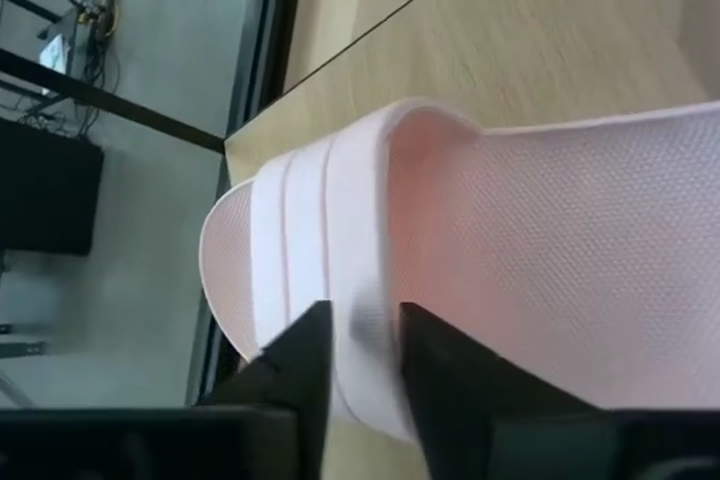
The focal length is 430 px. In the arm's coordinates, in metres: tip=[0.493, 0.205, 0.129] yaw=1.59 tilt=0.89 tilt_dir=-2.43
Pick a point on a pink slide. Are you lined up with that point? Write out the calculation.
Pink slide: pixel (536, 228)
Where the gripper would land if lowered straight down: (366, 319)
Gap right in the image ~ 0.036 m
Gap up in the image ~ 0.025 m
Image right, in the arm's axes = (cos(yaw), sin(yaw)) = (cos(1.59), sin(1.59)) = (-0.019, 1.000)
Image up, in the arm's axes = (-sin(yaw), cos(yaw)) = (-1.000, -0.019)
Move = gap right * image right + gap up * image up = 0.036 * (-0.019, 1.000) + 0.025 * (-1.000, -0.019) = (-0.026, 0.036) m
New position = tip + move = (0.493, 0.205) + (-0.026, 0.036) = (0.467, 0.241) m
Length of the move = sqrt((-0.026)**2 + 0.036**2) = 0.044 m
Lined up (within 0.02 m)? 0.044 >= 0.02, so no
